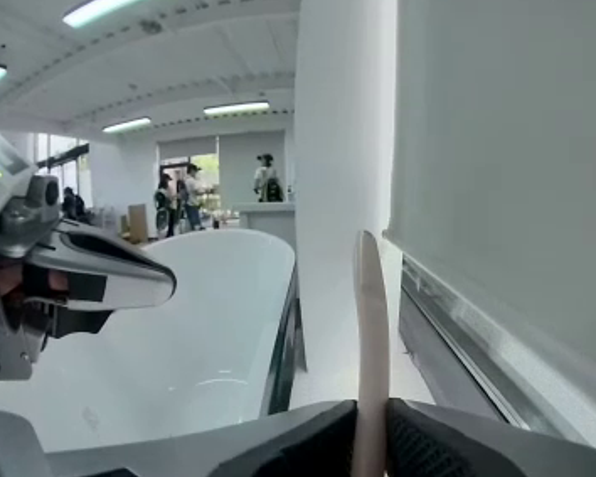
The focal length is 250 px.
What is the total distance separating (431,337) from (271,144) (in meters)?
5.119

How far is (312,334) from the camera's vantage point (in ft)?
1.672

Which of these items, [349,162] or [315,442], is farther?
[349,162]

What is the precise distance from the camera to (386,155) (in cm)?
42.9

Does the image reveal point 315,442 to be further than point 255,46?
No

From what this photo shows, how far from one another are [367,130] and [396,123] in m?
0.053

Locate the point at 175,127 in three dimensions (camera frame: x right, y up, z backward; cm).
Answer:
(-273.4, 243.1, -553.0)

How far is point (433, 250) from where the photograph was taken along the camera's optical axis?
218 mm

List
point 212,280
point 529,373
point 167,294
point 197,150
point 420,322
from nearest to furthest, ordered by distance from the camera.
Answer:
point 167,294, point 529,373, point 420,322, point 212,280, point 197,150

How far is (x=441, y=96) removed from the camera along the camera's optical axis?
8.15 inches

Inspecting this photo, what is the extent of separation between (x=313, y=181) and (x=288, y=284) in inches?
13.15

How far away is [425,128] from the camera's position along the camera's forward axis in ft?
0.833

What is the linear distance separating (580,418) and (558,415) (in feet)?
0.128

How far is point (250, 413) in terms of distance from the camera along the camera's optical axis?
12.01 inches

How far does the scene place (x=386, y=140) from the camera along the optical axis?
42.5cm

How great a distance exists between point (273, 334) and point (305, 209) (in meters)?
0.247

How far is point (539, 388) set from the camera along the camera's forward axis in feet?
0.858

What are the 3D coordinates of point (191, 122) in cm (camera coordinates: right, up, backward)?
(-237.6, 250.5, -548.6)

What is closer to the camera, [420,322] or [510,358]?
[510,358]

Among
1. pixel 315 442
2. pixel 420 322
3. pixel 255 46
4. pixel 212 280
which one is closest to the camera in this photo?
pixel 315 442

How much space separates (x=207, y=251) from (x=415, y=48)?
1.051 meters

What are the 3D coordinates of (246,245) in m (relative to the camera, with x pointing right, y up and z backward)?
(-0.218, -0.027, -1.113)

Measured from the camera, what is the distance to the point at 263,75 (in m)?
4.356
